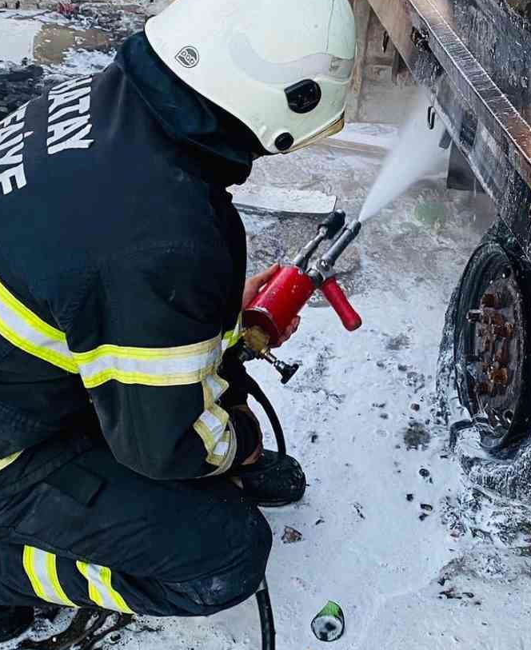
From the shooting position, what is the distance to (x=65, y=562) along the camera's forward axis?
2.09 meters

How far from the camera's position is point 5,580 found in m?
2.11

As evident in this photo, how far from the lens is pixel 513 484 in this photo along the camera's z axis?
2.50m

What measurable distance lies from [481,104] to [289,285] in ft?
2.30

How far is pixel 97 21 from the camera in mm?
5406

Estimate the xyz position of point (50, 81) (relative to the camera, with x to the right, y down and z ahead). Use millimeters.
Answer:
(-1015, -1156, 4606)

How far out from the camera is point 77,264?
5.44 feet

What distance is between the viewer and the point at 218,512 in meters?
2.13

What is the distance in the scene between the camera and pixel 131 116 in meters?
1.74

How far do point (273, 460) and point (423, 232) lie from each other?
5.26ft

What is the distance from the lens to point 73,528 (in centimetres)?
202

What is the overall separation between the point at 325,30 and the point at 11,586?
53.9 inches

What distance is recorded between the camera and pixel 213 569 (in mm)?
2075

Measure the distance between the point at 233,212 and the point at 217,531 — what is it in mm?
731

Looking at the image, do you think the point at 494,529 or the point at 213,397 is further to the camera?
the point at 494,529

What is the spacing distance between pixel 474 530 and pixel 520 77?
1.18 metres

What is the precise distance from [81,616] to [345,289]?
1602 mm

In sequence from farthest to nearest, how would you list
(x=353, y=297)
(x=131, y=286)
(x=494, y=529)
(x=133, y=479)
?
(x=353, y=297) → (x=494, y=529) → (x=133, y=479) → (x=131, y=286)

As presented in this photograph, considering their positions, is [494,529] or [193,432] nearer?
[193,432]

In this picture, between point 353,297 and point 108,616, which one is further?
point 353,297

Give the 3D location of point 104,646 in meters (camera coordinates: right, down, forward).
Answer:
(-0.38, 0.75, 2.18)

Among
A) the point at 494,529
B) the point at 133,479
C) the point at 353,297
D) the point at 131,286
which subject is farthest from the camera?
the point at 353,297

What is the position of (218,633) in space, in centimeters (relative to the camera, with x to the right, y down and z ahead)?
(-11, 74, 222)
